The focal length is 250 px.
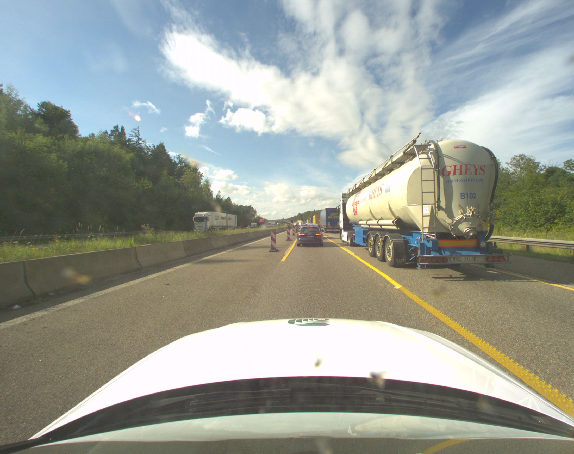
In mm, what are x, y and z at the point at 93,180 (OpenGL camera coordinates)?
(-24644, 5937, -34433)

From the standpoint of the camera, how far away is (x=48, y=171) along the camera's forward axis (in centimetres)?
2831

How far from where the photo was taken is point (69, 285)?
268 inches

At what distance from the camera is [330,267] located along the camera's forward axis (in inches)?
344

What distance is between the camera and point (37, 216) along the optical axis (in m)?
27.1

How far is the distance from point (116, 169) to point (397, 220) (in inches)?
1581

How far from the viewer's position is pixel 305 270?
833 cm

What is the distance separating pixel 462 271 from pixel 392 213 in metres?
2.71

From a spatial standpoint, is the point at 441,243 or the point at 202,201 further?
the point at 202,201

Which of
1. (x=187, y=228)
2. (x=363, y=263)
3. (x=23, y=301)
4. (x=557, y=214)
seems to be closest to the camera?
(x=23, y=301)

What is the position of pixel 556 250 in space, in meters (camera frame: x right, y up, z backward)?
(12.82, -1.08, -11.03)

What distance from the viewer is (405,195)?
6.95 metres

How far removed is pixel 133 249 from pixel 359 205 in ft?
33.8

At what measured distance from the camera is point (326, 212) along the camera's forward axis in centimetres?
3965

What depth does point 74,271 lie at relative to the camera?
23.4 feet

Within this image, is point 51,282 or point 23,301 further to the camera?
point 51,282

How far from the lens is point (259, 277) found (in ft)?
24.4

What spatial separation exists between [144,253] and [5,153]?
2684 centimetres

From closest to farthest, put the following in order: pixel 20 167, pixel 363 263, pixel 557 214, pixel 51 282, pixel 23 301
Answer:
pixel 23 301, pixel 51 282, pixel 363 263, pixel 557 214, pixel 20 167

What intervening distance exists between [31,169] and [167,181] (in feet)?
89.8

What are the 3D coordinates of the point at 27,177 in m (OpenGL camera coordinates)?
(-25.54, 4.87, -27.12)

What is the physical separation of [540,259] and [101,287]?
14434mm

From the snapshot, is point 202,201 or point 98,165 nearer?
point 98,165
